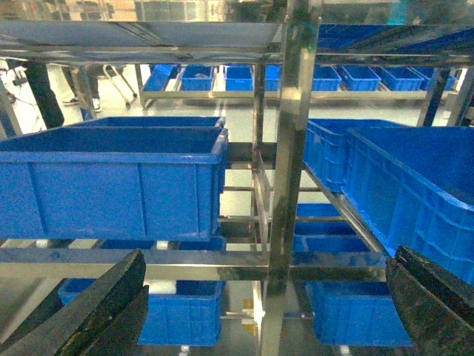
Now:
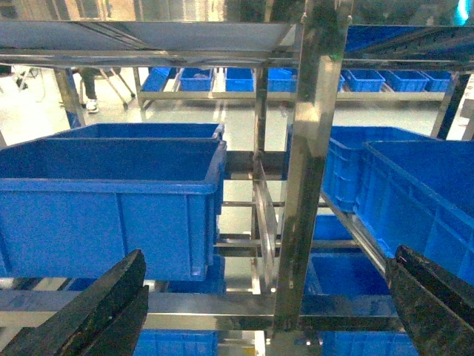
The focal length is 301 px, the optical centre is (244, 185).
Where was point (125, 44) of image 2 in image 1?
[144, 41]
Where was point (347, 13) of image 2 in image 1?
[318, 15]
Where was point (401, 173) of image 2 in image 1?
[377, 149]
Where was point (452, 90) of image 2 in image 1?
[434, 84]
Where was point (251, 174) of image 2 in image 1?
[250, 164]
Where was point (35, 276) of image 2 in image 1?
[68, 237]
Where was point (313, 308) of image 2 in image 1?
[301, 261]
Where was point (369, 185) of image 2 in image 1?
[353, 164]
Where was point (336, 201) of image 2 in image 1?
[326, 183]
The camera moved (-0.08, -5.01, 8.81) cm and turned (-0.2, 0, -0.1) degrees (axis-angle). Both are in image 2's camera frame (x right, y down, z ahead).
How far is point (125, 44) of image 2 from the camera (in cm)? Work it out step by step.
Same point in image 1: (144, 41)
Lens distortion: small
Without the rotation = (144, 41) rotated by (0.2, 0, 0.1) degrees = (144, 40)
Disparity in x = 144 - 125 = 19 px
Pixels from centre = 144 - 244 = -100 px
Depth = (focal length * move right - pixels from centre * move ahead) / disparity = (301 * (-0.08) - (-100) * 8.81) / 19 = (-24.08 - (-881)) / 19 = 856.92 / 19 = 45.1 cm
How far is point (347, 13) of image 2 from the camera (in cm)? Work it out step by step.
Same point in image 1: (318, 15)
Lens distortion: small
Without the rotation = (318, 15) rotated by (0.2, 0, 0.1) degrees = (318, 14)
Disparity in x = 318 - 347 = -29 px
Pixels from centre = 318 - 244 = 74 px
Depth = (focal length * move right - pixels from centre * move ahead) / disparity = (301 * (-0.08) - 74 * 8.81) / (-29) = (-24.08 - 651.94) / (-29) = -676.02 / (-29) = 23.3 cm
